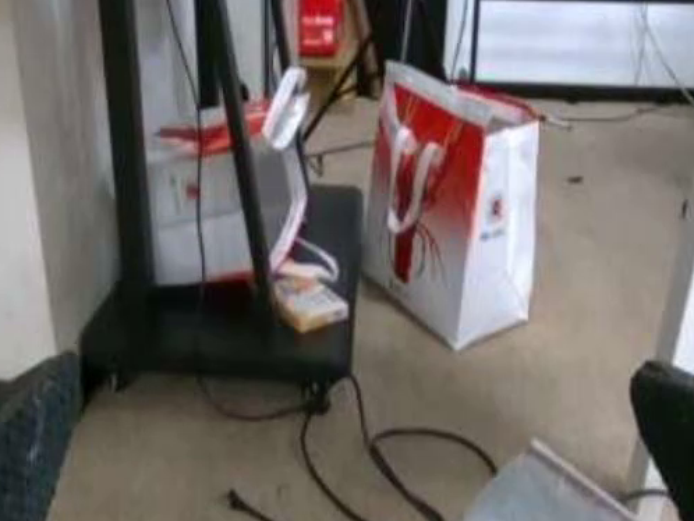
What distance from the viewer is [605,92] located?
2793mm

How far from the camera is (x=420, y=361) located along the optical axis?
3.752 ft

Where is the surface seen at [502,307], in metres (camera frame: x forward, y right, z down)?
(1.221, 0.273, 0.066)

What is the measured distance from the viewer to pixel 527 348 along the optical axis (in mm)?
1188

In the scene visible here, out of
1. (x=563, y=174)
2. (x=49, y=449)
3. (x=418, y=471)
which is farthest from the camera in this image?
(x=563, y=174)

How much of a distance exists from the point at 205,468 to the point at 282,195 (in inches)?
16.10

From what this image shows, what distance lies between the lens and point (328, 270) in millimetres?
1176

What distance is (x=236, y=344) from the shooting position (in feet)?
3.29

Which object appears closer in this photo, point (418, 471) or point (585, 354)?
point (418, 471)

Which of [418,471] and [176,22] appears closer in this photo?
[418,471]

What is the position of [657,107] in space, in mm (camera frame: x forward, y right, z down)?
(2701, 1172, -427)

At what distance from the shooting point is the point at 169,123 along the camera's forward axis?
1.24 meters

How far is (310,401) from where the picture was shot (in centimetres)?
102.1

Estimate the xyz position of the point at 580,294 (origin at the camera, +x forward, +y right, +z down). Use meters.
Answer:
(1.369, 0.458, 0.055)

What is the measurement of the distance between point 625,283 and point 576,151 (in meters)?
0.83

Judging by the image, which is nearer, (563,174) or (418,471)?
(418,471)

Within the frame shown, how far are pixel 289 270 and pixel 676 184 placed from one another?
1.32m

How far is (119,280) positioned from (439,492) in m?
0.61

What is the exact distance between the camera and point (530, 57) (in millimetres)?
2772

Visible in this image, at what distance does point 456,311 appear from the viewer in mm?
1160

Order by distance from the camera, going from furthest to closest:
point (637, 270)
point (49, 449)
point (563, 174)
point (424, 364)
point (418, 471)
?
point (563, 174), point (637, 270), point (424, 364), point (418, 471), point (49, 449)

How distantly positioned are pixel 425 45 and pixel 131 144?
6.375ft

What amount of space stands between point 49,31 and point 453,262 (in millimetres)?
669
